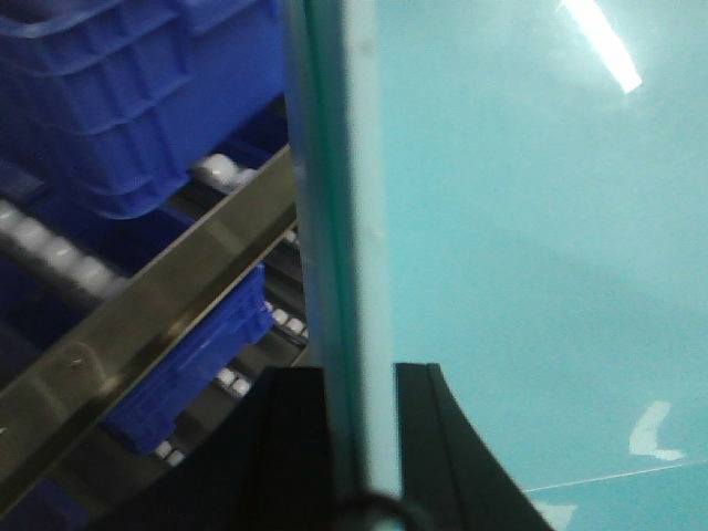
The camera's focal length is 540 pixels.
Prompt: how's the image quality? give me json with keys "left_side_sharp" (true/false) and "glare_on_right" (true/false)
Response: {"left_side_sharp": false, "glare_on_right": true}

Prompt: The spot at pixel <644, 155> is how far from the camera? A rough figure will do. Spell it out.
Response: one hundred seventy-eight millimetres

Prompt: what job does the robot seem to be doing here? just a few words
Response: probably handling bins around roller racks

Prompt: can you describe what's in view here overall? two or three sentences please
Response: a smooth pale teal surface fills the right side of the photo, with its thick edge running down the middle. on the left, blue plastic bins sit around a metal rail and rows of small pale rollers. dark shapes that look like gripper parts show at the bottom, partly behind the teal edge.

